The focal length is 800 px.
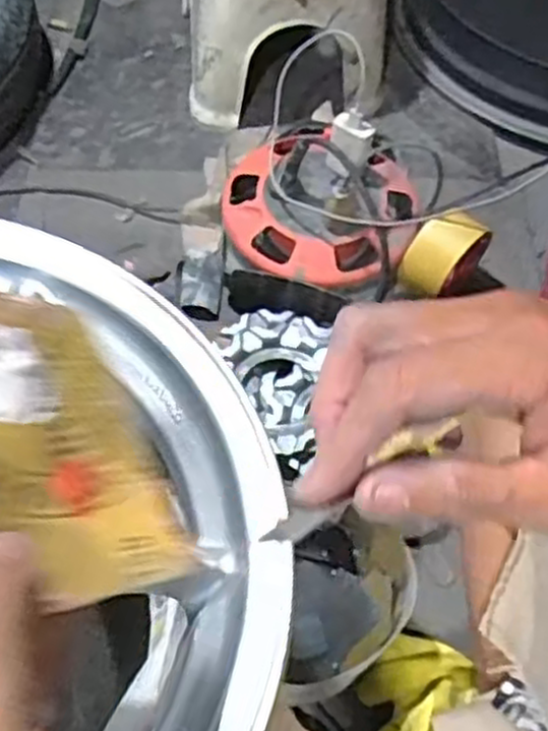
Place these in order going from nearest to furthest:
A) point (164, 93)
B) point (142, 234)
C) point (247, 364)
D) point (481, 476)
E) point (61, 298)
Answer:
point (481, 476), point (61, 298), point (247, 364), point (142, 234), point (164, 93)

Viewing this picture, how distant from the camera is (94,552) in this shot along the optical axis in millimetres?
254

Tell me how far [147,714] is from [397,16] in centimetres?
95.9

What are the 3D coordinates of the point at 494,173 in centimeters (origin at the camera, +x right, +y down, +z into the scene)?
(25.8, -22.8, 96.0)

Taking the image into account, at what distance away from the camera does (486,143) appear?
0.992m

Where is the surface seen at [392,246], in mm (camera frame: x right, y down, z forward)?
(116, -118, 796)

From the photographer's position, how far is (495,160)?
3.199ft

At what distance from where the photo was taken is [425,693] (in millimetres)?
639

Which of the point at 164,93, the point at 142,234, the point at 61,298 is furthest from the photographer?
the point at 164,93

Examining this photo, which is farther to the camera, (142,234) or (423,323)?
(142,234)

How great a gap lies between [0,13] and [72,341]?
0.735 meters

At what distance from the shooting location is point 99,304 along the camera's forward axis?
48.2 centimetres

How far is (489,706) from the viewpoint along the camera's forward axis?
0.499 meters

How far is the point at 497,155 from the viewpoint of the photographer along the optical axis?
38.73 inches

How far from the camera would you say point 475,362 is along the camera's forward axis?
0.254 m

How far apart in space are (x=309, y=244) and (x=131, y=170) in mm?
278

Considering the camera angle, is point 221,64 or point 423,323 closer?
point 423,323

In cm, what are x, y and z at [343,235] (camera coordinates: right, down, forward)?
(6.7, -12.9, 79.1)

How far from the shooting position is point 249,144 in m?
0.967

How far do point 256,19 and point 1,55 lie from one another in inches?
11.46

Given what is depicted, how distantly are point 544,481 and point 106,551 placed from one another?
14.1 centimetres

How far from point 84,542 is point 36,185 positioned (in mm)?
751
